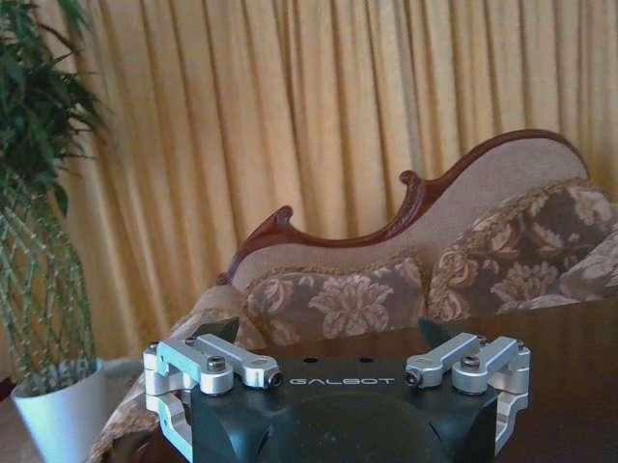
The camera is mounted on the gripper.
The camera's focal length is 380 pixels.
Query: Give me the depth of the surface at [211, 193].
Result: The surface at [211, 193] has a depth from the camera of 2.16 meters.
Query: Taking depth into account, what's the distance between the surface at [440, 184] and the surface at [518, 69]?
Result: A straight line from the surface at [440, 184] to the surface at [518, 69] would be 1.06 meters long.
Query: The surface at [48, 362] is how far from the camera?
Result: From the viewpoint of this photo, the surface at [48, 362] is 1.56 meters away.
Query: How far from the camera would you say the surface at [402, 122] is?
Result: The photo places the surface at [402, 122] at a depth of 2.09 meters.
